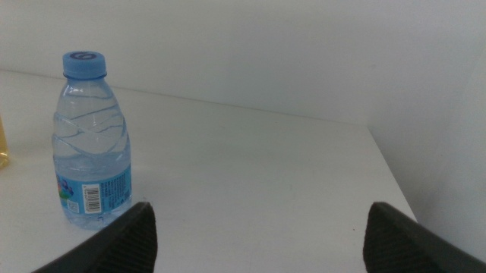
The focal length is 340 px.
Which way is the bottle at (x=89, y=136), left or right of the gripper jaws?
left
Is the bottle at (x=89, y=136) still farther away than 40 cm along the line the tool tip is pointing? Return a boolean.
False
